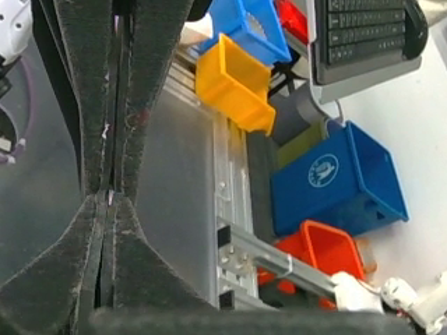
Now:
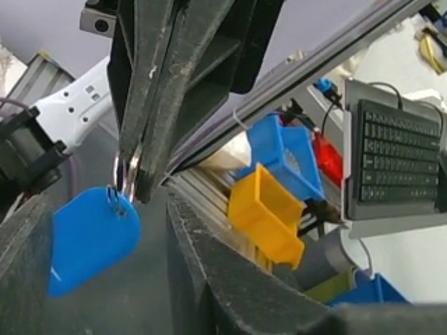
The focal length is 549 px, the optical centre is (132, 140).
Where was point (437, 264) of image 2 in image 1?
[405, 103]
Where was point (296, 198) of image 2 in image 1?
[263, 64]
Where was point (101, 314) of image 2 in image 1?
hidden
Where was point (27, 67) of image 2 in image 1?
out of view
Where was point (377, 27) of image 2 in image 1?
out of view
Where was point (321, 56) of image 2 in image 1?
out of view
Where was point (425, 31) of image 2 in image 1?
out of view
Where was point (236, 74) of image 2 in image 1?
moved
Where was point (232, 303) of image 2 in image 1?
on the gripper
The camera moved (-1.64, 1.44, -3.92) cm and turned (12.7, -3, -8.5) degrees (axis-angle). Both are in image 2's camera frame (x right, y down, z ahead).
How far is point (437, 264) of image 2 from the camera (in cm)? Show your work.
Same point in image 1: (405, 103)
Lens distortion: small
Without the rotation = (405, 103) rotated by (-12.7, 3, 8.5) degrees = (441, 271)
Disparity in y = 271 - 264 = 7 px, too small to triangulate
Depth by eye ≈ 250.9 cm
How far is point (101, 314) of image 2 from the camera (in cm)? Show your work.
Same point in image 1: hidden, so can't triangulate
Depth by eye ≈ 71.1 cm
